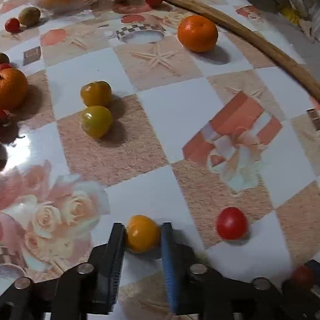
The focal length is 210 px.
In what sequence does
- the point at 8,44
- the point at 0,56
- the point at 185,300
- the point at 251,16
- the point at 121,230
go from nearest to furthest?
the point at 185,300 < the point at 121,230 < the point at 0,56 < the point at 8,44 < the point at 251,16

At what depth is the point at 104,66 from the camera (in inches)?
6.49

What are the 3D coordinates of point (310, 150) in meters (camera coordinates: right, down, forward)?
(0.150, -0.012, 0.168)

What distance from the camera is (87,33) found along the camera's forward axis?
0.586 feet

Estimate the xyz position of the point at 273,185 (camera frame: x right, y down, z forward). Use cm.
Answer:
(9.2, 1.9, 14.9)

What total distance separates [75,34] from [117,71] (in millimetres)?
77

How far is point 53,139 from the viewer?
0.137 meters

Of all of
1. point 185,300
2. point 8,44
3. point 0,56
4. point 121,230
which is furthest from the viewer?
point 8,44

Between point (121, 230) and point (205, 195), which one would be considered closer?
point (121, 230)

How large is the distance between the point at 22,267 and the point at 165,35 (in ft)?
0.789

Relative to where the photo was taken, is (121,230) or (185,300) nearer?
(185,300)

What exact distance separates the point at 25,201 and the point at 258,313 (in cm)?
14.8

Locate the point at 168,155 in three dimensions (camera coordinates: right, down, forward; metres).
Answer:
(0.006, -0.003, 0.145)

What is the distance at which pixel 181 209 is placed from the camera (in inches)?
5.26

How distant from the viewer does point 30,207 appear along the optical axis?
4.70 inches

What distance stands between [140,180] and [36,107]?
0.105m

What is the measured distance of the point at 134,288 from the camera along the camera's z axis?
11.3 cm

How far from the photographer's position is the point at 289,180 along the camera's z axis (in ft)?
0.503

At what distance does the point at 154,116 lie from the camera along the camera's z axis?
0.504 feet

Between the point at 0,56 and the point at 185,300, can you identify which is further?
the point at 0,56

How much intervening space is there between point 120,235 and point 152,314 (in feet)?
0.205

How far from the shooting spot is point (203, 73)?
17.6 centimetres

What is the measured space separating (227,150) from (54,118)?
0.134 metres
